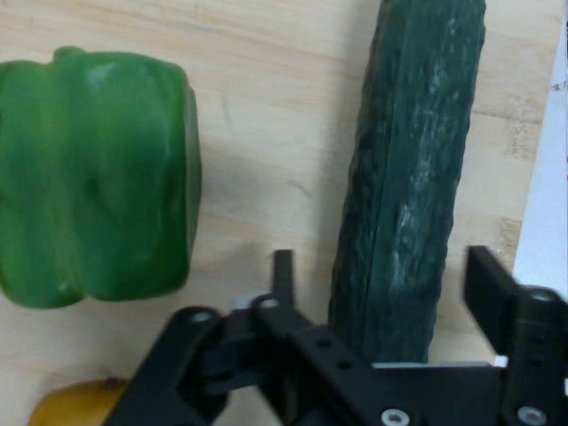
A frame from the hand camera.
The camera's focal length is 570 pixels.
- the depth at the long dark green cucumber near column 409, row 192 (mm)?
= 188
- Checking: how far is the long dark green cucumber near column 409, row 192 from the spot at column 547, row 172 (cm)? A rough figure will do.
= 9
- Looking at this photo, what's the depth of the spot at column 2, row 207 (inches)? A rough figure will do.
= 7
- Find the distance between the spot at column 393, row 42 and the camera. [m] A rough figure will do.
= 0.19
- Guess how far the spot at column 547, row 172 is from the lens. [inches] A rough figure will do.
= 10
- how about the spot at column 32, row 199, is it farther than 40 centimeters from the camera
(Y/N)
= N
